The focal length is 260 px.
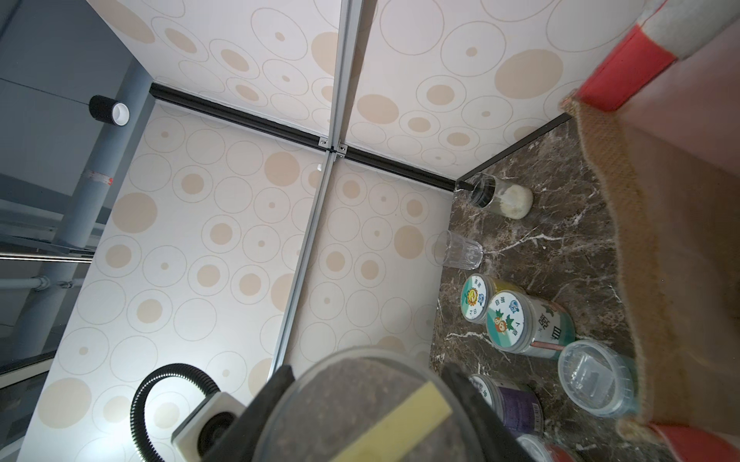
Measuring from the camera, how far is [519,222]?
528 mm

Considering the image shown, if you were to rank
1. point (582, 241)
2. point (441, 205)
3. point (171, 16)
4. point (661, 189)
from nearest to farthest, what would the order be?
point (661, 189), point (582, 241), point (171, 16), point (441, 205)

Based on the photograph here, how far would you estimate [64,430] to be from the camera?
1.994ft

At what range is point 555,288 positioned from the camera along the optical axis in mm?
416

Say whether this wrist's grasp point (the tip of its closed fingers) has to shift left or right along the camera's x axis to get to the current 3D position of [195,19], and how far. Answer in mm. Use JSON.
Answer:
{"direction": "left", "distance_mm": 337}

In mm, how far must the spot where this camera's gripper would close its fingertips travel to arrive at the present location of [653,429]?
112

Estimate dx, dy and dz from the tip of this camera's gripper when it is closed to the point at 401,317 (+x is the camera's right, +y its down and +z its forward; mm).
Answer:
(103, 211, 724)

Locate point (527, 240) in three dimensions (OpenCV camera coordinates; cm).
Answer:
(30.5, 2.0, 49.5)

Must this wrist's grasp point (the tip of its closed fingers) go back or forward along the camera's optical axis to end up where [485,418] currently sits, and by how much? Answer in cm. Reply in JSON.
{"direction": "back", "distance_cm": 2.8}

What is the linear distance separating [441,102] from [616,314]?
461mm

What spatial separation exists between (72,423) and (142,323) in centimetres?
24.1

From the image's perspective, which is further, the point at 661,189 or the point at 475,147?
the point at 475,147

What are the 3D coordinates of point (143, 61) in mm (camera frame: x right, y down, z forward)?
(-571, -396, 653)

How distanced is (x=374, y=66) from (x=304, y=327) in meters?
0.649

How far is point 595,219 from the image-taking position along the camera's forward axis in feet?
1.247

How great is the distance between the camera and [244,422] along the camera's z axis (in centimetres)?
6.6

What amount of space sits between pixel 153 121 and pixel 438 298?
3.133 feet

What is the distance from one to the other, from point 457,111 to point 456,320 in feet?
1.545

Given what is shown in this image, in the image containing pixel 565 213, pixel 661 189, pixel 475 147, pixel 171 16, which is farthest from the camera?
pixel 475 147

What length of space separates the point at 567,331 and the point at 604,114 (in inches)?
12.35

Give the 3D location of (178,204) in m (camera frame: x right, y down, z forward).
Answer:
(-0.533, -0.066, 0.724)

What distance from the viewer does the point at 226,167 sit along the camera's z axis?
76.4cm

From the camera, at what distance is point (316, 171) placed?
2.695 feet

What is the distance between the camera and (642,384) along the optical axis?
0.105 meters

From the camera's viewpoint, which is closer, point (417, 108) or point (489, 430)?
point (489, 430)

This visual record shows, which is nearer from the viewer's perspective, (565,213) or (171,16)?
(565,213)

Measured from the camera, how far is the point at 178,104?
73.9 cm
